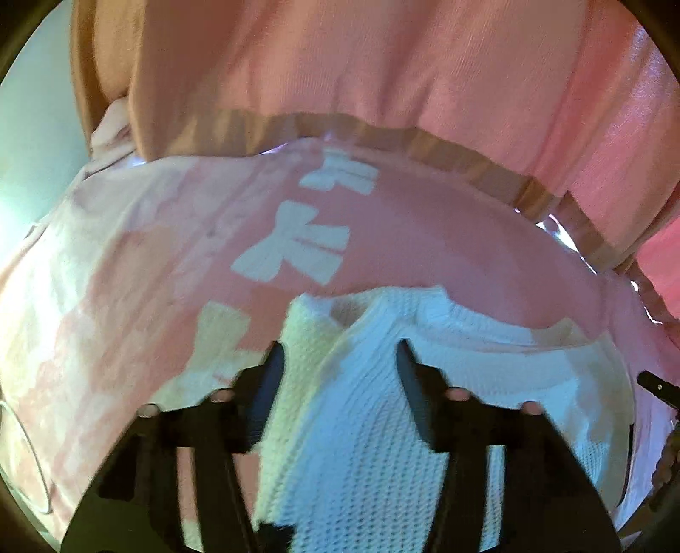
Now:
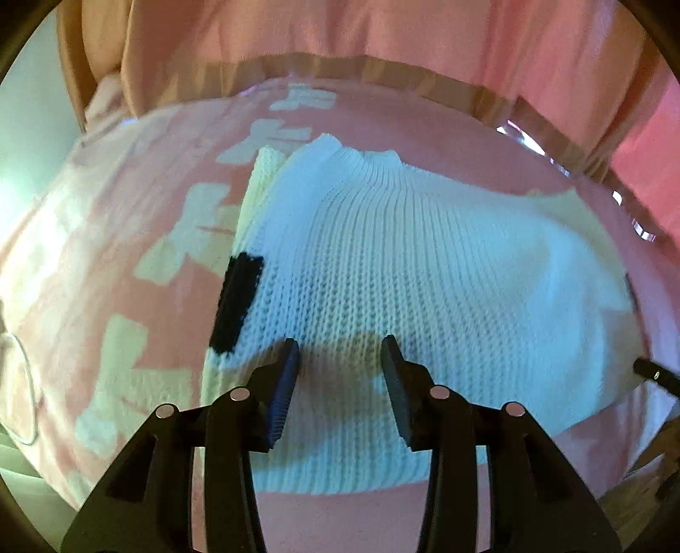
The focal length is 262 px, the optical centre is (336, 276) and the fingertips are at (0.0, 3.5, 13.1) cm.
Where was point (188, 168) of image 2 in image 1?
[202, 270]
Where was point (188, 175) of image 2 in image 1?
[202, 283]
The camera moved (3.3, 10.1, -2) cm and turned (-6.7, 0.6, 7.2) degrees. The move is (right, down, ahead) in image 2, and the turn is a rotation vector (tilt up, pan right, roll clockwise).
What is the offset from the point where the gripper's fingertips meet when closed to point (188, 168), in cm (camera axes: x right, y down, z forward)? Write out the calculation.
Same point in image 1: (202, 270)
Lens distortion: too large to triangulate
Depth ≈ 23.2 cm
Right of the camera ≈ -15.9 cm
Down from the camera ≈ -11.6 cm
Offset = (right, down, depth) - fingertips = (-15.9, -11.6, 23.2) - (0.0, 3.5, 13.1) = (-15.9, -15.1, 10.1) cm
Between the fingers? no
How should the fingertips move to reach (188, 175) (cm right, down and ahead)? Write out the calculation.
Same point in image 1: (202, 283)
Lens distortion: too large to triangulate
Depth ≈ 22.5 cm
Right of the camera ≈ -15.3 cm
Down from the camera ≈ -10.4 cm
Offset = (right, down, depth) - fingertips = (-15.3, -10.4, 22.5) - (0.0, 3.5, 13.1) = (-15.3, -13.9, 9.4) cm
Between the fingers? no
